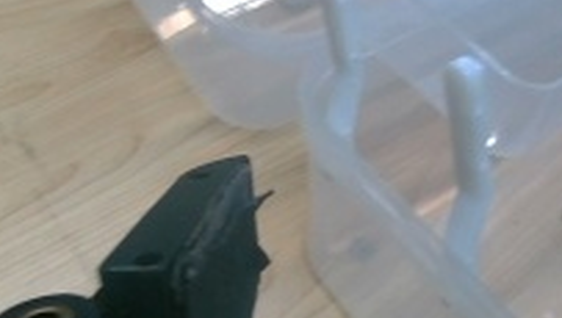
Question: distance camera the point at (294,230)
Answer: 11.4 in.

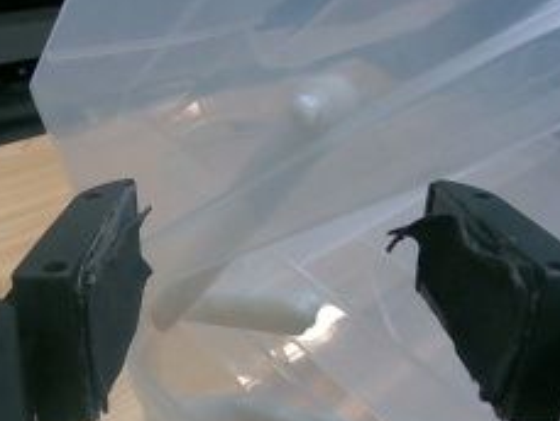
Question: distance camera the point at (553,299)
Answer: 3.0 in.

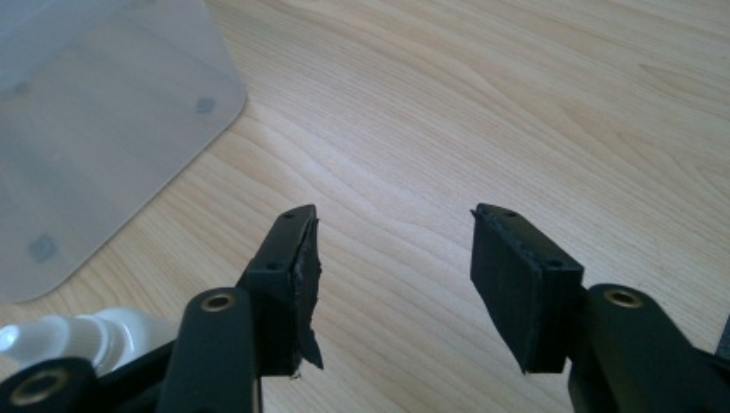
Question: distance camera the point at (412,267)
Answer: 7.1 in.

